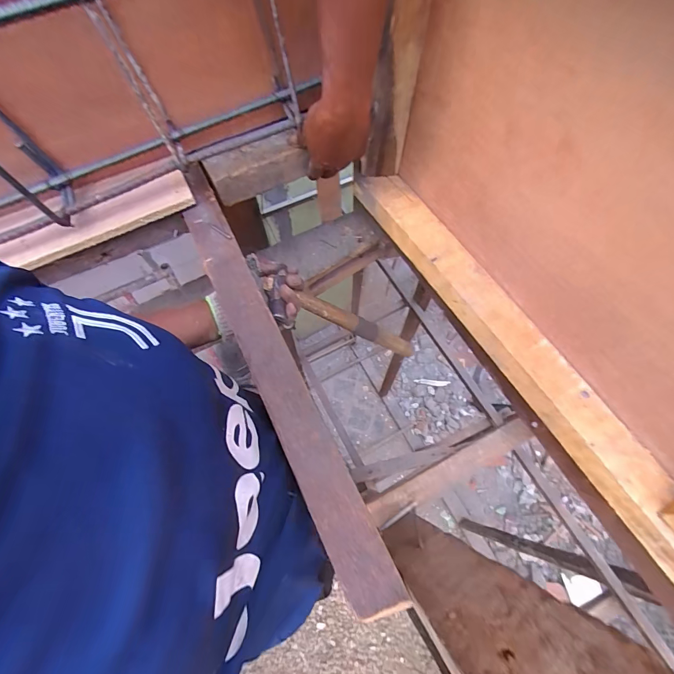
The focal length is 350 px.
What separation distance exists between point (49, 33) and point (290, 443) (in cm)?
46.7

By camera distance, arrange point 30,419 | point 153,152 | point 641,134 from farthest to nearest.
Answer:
point 153,152, point 641,134, point 30,419

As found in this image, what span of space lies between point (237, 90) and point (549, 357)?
20.83 inches

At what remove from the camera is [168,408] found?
22.2 cm

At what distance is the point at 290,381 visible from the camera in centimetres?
36.9

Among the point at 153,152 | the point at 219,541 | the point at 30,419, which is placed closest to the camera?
the point at 30,419

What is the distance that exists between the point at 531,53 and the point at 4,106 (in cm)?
54.7

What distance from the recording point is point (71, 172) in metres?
0.445

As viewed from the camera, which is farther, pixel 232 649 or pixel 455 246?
pixel 455 246

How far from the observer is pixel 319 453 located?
34.1 cm

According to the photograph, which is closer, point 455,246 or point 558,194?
point 558,194

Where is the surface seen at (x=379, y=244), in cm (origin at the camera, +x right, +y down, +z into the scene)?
(9.0, -19.8, 74.8)

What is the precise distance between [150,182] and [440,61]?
0.381m

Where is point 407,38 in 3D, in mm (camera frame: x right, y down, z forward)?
(80, -338, 398)

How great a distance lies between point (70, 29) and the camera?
13.60 inches

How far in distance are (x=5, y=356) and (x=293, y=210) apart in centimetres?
209.8

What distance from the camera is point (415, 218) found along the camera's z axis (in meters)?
0.545

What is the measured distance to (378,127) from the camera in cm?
49.8

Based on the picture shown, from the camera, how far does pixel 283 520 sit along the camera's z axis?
323mm

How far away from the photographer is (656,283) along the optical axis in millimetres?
308

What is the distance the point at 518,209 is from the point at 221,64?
39.7 cm

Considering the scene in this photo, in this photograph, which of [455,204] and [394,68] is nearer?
[394,68]

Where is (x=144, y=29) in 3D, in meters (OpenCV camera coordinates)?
(-0.224, -0.359, 0.409)
